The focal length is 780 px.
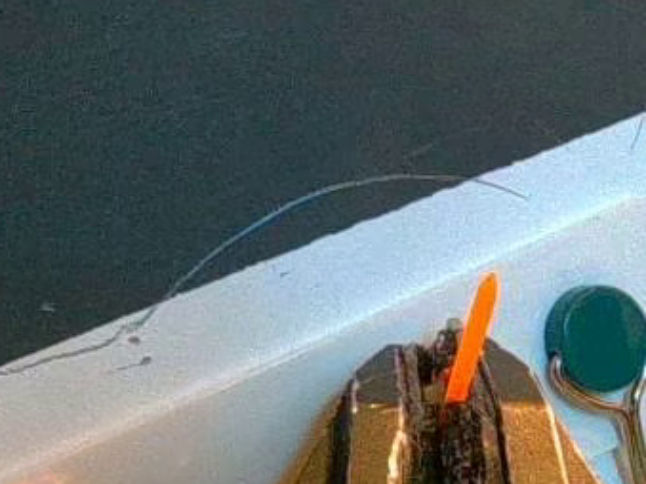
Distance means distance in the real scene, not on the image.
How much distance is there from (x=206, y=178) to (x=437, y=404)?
0.054 m

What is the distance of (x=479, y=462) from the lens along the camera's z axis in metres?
0.080

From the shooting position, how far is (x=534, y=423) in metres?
0.085

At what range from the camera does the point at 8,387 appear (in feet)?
0.362

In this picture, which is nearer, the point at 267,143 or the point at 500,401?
the point at 500,401

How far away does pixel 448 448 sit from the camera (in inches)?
3.30

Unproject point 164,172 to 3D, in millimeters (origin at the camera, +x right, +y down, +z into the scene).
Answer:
(-25, -11, 121)

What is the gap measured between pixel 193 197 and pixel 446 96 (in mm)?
48

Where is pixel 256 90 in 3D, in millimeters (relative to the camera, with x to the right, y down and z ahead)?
(-11, -25, 127)

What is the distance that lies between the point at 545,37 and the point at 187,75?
6.7 cm

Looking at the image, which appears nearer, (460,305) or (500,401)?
(500,401)

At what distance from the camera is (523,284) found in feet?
0.441

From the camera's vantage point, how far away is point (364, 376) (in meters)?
0.095

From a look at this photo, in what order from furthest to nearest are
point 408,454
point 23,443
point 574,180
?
point 574,180, point 23,443, point 408,454

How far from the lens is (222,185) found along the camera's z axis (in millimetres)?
124

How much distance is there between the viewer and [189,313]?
0.390 feet

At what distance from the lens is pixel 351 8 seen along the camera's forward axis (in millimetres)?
134

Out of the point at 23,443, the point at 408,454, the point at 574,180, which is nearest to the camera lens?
the point at 408,454

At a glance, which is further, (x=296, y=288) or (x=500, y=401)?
(x=296, y=288)

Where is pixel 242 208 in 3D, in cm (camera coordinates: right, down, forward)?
(-1.3, -0.5, 12.4)
